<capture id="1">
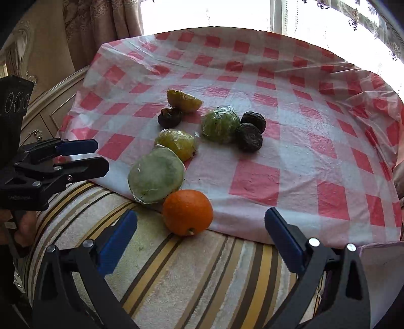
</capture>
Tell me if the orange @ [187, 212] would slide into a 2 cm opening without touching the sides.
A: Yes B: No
B
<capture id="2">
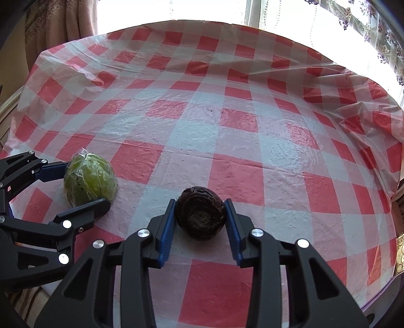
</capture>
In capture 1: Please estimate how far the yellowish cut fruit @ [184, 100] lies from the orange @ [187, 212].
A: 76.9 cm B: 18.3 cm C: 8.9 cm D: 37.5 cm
B
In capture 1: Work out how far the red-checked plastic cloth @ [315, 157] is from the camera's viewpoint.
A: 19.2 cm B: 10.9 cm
A
